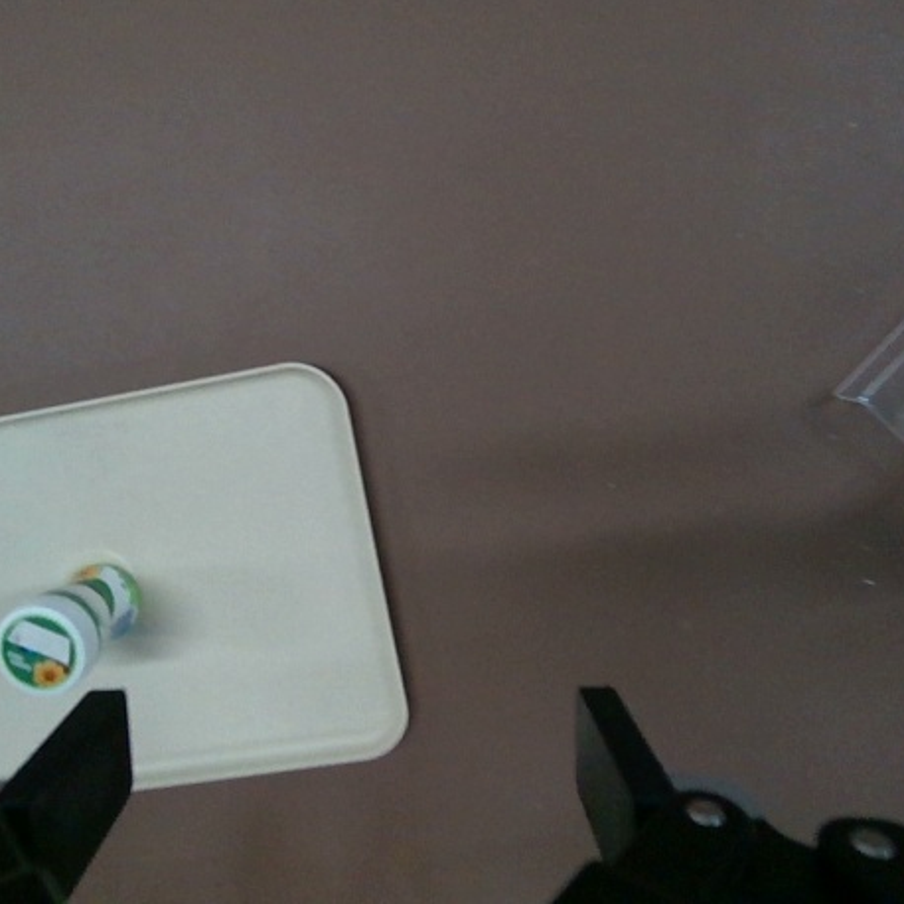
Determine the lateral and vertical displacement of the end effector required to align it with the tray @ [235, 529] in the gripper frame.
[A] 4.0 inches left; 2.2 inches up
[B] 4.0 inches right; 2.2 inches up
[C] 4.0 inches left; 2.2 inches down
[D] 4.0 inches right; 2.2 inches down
C
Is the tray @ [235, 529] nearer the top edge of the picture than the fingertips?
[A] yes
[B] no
A
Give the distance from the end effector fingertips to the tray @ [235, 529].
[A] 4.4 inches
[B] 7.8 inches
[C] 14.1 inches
C
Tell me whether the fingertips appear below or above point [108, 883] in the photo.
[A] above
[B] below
A
